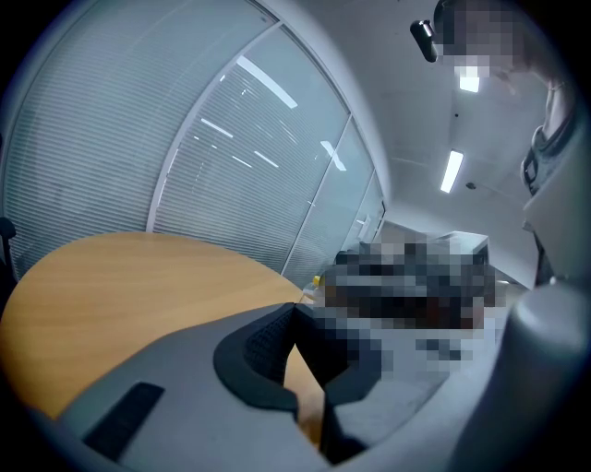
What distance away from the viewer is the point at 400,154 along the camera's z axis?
2.271 meters

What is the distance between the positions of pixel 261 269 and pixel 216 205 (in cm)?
45.8

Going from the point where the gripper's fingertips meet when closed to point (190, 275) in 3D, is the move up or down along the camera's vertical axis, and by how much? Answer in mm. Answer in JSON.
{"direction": "down", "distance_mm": 82}

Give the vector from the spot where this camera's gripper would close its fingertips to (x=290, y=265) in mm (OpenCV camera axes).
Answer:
(-49, 244, 1271)

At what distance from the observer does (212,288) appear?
1.350ft

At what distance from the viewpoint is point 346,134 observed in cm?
120.2

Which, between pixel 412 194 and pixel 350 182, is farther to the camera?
pixel 412 194

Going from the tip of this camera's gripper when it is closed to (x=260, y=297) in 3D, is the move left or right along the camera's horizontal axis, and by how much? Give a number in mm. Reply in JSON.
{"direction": "left", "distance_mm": 132}

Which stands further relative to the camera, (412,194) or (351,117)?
(412,194)

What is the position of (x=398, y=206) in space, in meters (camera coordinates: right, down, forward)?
(2.614, -0.771, 2.999)

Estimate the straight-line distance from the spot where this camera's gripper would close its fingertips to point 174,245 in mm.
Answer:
703

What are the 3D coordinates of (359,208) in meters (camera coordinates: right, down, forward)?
(0.987, -0.422, 1.979)

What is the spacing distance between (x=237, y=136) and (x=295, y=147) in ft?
1.397

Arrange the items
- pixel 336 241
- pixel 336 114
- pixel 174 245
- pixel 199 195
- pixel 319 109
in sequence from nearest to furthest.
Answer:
1. pixel 174 245
2. pixel 199 195
3. pixel 319 109
4. pixel 336 114
5. pixel 336 241

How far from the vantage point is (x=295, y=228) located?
1235 mm

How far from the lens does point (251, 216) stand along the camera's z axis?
92.0 centimetres

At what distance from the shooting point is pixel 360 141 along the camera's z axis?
139.5 cm

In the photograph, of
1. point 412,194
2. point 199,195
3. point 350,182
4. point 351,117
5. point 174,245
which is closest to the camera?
point 174,245

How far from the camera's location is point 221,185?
0.720 m

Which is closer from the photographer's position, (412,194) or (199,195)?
(199,195)

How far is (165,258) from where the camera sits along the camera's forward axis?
16.37 inches

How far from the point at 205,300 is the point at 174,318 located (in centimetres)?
11.2

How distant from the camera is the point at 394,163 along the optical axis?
2426 millimetres

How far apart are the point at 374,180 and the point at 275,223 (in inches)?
74.99

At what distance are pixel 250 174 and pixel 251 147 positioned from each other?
0.539ft

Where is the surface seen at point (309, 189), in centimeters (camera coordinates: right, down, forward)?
(13.3, -41.2, 117.4)

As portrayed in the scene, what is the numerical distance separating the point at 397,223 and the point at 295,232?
3102mm
